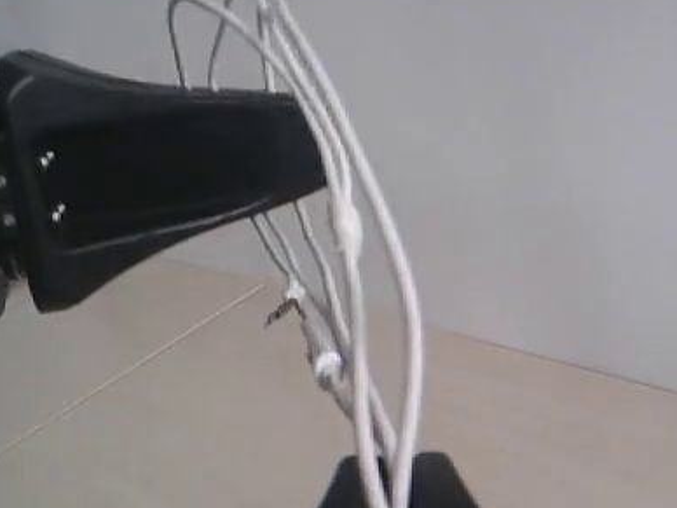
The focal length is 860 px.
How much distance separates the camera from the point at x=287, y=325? 0.973 metres.
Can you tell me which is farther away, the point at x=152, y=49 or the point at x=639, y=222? The point at x=152, y=49.
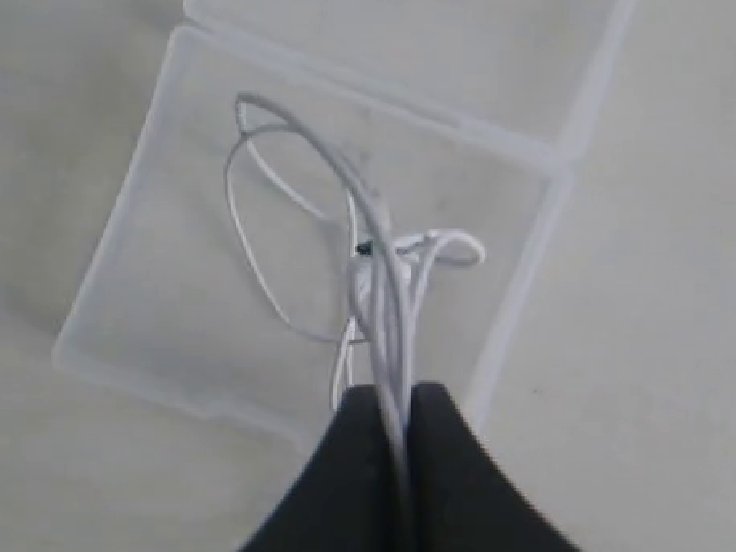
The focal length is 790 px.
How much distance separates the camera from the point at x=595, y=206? 0.218 metres.
